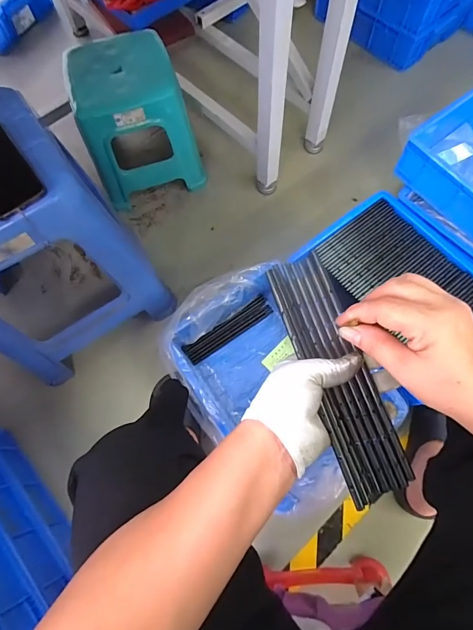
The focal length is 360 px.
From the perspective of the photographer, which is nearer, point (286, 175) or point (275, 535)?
point (275, 535)

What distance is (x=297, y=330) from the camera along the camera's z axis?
338 millimetres

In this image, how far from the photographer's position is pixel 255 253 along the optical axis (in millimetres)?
951

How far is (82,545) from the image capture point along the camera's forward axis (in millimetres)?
315

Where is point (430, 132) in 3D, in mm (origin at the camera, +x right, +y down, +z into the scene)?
(451, -425, 842)

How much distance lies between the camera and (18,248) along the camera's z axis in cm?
50.5

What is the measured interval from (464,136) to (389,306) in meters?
0.874

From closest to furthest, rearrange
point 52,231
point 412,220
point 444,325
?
point 444,325
point 52,231
point 412,220

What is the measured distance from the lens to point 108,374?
0.820 metres

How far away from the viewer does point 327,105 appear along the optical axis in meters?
0.899

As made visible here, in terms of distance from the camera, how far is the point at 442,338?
0.832 feet

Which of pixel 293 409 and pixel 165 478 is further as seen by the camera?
pixel 165 478

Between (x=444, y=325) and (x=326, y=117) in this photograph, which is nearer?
(x=444, y=325)

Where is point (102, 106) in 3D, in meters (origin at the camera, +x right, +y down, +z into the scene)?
(-0.283, -0.439, 0.760)

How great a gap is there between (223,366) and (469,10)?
143.1cm

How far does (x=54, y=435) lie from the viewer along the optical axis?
2.556 ft

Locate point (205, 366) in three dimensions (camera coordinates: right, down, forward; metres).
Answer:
(-0.070, 0.117, 0.819)

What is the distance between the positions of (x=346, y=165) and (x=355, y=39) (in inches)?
18.14

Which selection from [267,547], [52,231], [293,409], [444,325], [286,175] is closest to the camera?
[444,325]

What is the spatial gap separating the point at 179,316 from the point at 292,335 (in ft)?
1.498

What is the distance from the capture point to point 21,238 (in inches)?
19.56

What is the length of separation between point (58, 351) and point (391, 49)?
1294 millimetres

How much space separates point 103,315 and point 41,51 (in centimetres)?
111.8
